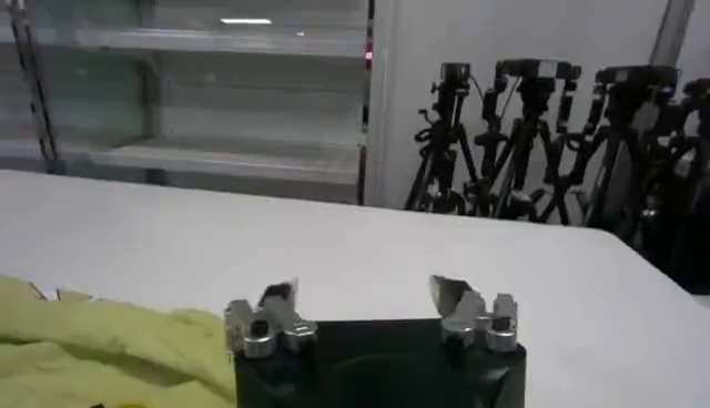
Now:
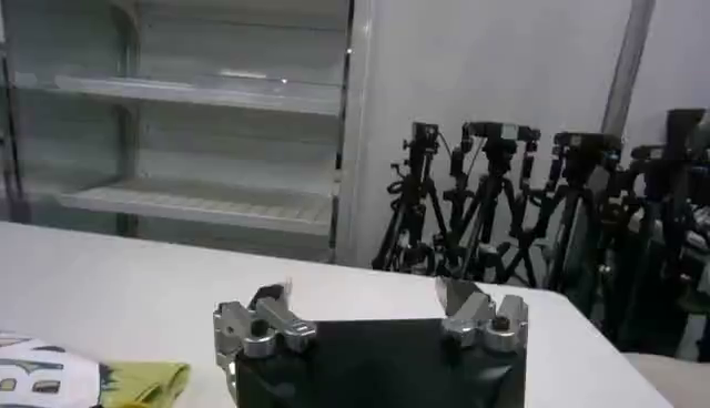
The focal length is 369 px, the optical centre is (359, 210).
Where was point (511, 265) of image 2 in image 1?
[545, 213]
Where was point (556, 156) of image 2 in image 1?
[597, 96]
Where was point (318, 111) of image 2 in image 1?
[343, 54]
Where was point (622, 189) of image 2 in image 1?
[672, 128]
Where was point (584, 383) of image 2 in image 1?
[637, 316]
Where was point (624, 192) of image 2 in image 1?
[673, 132]
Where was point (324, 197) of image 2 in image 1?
[351, 148]
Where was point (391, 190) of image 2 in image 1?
[419, 138]
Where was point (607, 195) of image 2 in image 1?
[656, 134]
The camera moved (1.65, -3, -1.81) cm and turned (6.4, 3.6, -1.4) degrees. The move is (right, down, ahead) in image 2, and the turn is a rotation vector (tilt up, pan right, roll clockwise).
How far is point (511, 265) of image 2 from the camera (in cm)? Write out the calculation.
In image 1: (545, 213)
Lens distortion: small
Corrected for the turn = (545, 213) rotated by (-6.4, -3.6, 1.4) degrees = (517, 258)
Parallax in y = 258 - 265 = -7 px, too small to triangulate
Depth by eye ≈ 134.4 cm
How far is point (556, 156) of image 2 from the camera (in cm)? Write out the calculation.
In image 1: (597, 96)
Lens distortion: small
Corrected for the turn = (597, 96) rotated by (-6.4, -3.6, 1.4) degrees = (562, 148)
Parallax in y = 148 - 156 = -8 px, too small to triangulate
Depth by eye ≈ 134.9 cm
